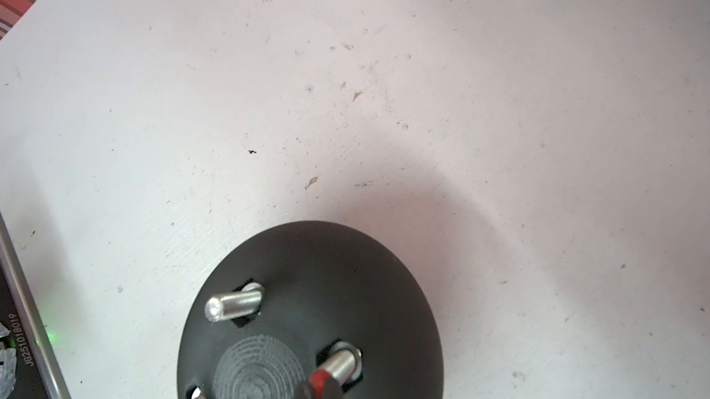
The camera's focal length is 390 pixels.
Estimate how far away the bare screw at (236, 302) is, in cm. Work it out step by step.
True size ≈ 2.1 cm
Opposite edges: (205, 313), (263, 294)
Size in the image = sqrt((263 - 205)^2 + (313 - 294)^2) = 61 px
Distance from the camera = focal length * true size / size in the image = 390 * 2.1 / 61 = 13.4 cm
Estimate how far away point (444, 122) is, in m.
0.250
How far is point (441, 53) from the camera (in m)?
0.260
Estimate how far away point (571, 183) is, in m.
0.223
